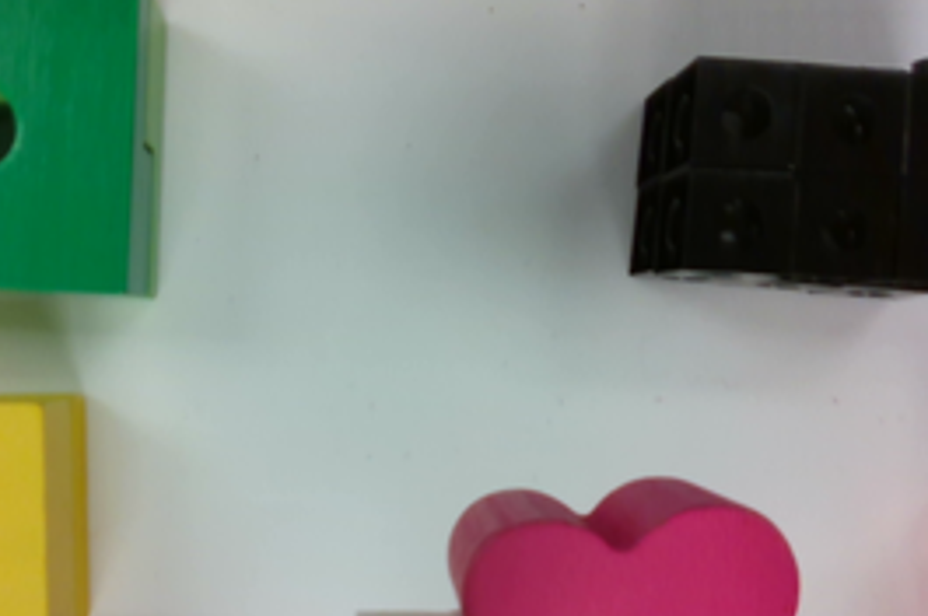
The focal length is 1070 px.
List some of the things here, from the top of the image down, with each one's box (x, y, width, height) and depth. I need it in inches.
black plastic cube block: [665, 60, 137, 112], 7.7 in
black plastic cube block: [802, 66, 108, 112], 7.7 in
black plastic cube block: [637, 84, 32, 102], 8.8 in
black plastic cube block: [651, 172, 147, 112], 7.7 in
black plastic cube block: [791, 175, 109, 112], 7.8 in

